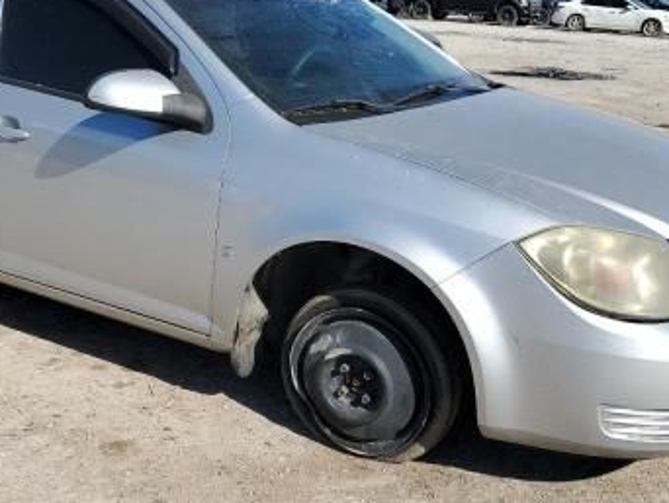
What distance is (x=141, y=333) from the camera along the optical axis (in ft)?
15.6

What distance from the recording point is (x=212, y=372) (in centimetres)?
441

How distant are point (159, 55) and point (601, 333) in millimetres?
1808

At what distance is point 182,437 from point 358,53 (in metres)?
1.65

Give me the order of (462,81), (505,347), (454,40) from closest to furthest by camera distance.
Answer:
(505,347) < (462,81) < (454,40)

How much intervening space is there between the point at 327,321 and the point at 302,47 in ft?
3.66

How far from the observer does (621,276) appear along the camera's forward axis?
3.23 m

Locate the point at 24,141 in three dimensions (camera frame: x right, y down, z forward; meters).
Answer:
(-1.19, -0.42, 4.07)

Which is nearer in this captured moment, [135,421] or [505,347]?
[505,347]

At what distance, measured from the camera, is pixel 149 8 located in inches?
153

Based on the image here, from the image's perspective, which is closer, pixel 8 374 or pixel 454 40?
pixel 8 374

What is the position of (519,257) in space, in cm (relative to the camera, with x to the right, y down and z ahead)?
(54, 2, 324)

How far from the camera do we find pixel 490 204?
3.30m

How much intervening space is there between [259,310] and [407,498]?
2.67ft

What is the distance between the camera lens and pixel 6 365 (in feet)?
14.2

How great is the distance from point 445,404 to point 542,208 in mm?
708

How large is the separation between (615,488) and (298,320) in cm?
119

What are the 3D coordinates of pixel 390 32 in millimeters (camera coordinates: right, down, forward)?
(242, -956, 4706)

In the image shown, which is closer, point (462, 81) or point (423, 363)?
point (423, 363)

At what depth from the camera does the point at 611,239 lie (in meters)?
3.25

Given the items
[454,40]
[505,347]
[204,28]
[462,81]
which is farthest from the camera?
[454,40]

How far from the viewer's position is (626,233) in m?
3.26

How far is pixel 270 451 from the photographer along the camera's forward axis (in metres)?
3.78
